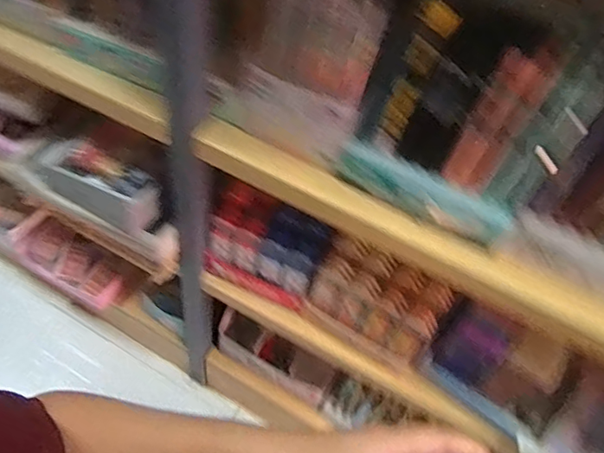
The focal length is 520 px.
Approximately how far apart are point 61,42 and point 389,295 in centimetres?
42.7

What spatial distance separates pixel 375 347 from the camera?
0.60 m

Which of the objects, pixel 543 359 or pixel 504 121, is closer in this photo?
pixel 504 121

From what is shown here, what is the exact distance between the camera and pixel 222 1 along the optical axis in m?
0.41

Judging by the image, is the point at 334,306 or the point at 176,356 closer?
the point at 334,306

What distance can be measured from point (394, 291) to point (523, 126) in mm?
238

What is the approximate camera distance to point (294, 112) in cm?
43.9

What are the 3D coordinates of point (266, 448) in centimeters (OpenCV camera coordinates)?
(-2.3, 14.5, 34.0)

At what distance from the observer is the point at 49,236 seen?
3.069 ft

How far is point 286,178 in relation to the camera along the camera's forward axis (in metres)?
0.48

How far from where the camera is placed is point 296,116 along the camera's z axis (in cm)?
44.1

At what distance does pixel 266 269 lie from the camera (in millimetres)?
614

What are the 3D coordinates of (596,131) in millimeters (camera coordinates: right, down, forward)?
(192, -62, 361)

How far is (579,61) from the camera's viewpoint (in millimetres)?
344

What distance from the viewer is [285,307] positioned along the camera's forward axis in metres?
0.65

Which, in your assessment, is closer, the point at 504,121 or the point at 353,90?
the point at 504,121

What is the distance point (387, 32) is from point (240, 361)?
608 mm

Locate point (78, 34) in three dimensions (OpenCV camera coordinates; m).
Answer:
(-0.223, -0.192, 0.505)

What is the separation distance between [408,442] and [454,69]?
0.808ft

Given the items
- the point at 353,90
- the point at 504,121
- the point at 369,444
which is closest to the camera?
the point at 369,444

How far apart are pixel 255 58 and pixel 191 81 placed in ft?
0.23

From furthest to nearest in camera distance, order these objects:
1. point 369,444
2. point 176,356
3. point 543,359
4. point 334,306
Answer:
point 176,356 > point 334,306 > point 543,359 > point 369,444

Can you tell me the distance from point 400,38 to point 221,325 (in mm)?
589
